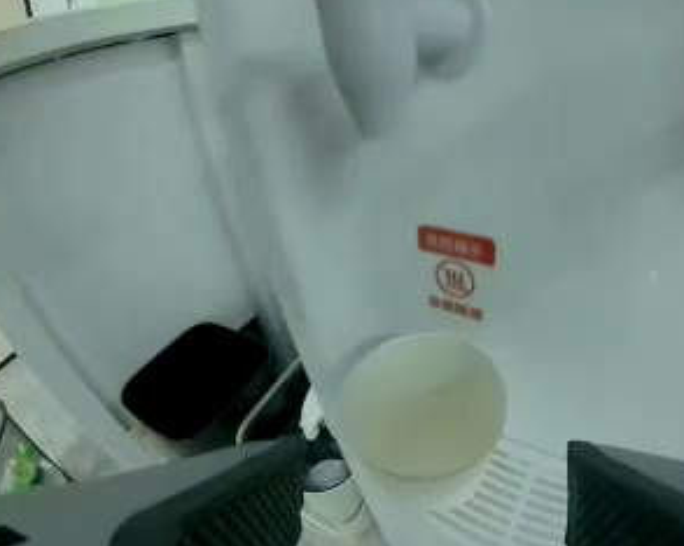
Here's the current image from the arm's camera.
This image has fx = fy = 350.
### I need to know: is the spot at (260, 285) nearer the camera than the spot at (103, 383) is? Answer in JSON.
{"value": false}

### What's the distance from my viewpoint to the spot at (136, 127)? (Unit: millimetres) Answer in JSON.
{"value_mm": 516}

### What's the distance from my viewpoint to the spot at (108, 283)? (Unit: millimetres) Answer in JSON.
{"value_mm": 554}

